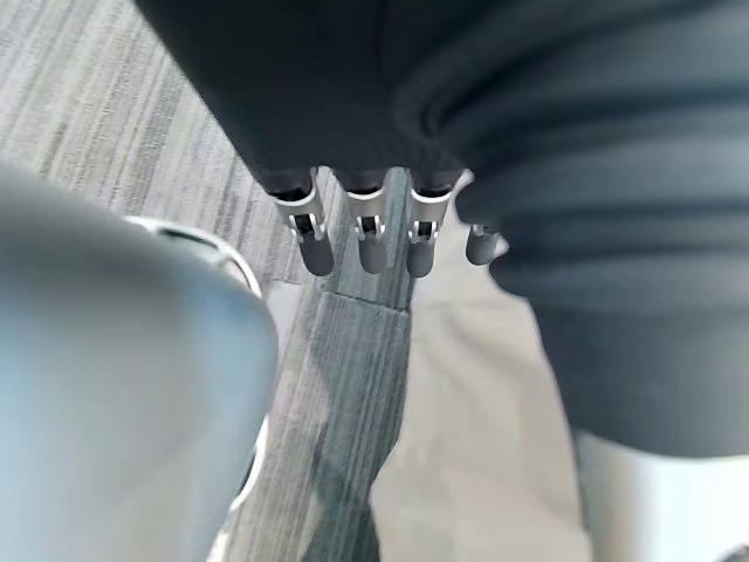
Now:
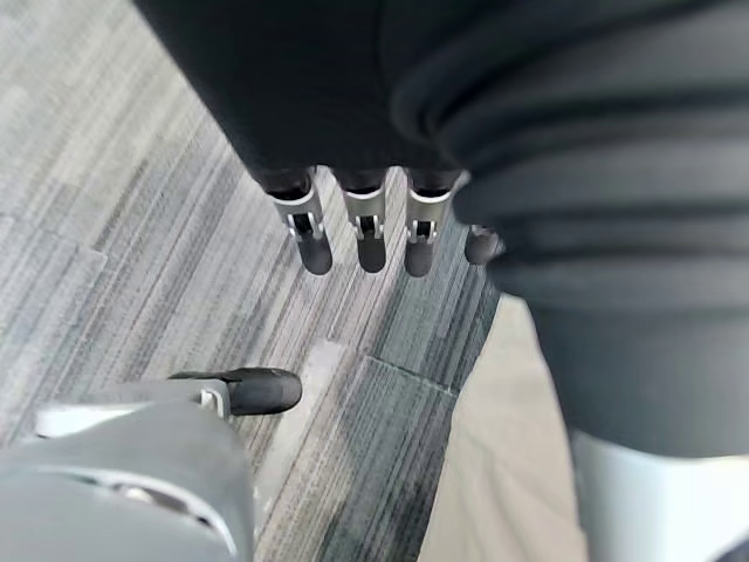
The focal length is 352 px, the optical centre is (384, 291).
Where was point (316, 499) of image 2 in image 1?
[300, 425]
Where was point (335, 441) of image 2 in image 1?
[308, 372]
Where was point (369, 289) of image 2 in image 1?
hidden
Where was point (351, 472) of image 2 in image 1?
[328, 396]
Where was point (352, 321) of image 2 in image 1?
hidden
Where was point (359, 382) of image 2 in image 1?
[322, 316]
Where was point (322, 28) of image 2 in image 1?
on the gripper
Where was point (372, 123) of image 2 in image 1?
on the gripper
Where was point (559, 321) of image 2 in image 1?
on the gripper
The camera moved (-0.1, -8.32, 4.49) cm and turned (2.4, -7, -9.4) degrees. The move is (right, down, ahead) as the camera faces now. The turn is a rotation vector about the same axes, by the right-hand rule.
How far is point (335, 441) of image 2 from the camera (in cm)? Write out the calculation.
In image 1: (308, 372)
Lens distortion: small
Without the rotation = (308, 372) rotated by (-2.4, 7, 9.4) degrees = (338, 376)
Parallax in y = 376 - 441 = -65 px
Pixels from centre = 376 - 291 = 85 px
Depth = (focal length * move down - pixels from centre * move ahead) / parallax = (352 * (-8.32) - 85 * 4.49) / (-65) = (-2928.64 - 381.65) / (-65) = -3310.29 / (-65) = 50.9 cm
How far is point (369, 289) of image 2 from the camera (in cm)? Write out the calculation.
In image 1: hidden, so can't triangulate
Estimated depth ~ 54.7 cm
